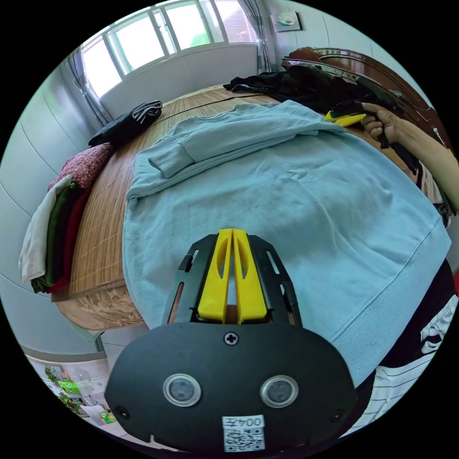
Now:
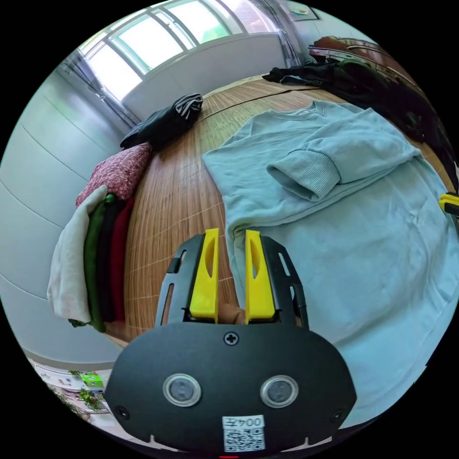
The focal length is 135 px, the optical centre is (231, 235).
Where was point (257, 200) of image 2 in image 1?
[146, 179]
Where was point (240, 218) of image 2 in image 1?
[132, 189]
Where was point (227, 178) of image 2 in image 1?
[138, 168]
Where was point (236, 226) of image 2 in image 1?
[130, 195]
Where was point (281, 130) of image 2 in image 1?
[192, 131]
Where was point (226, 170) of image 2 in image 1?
[141, 163]
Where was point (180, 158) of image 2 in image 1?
[126, 156]
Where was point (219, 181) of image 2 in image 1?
[134, 170]
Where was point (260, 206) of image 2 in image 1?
[146, 182]
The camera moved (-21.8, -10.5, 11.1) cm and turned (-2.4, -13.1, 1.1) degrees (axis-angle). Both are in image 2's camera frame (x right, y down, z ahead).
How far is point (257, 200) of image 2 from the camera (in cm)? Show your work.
Match in image 1: (146, 179)
Lens distortion: too large to triangulate
Estimated depth: about 25.2 cm
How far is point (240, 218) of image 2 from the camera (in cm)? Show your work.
Match in image 1: (132, 189)
Lens distortion: too large to triangulate
Estimated depth: about 23.7 cm
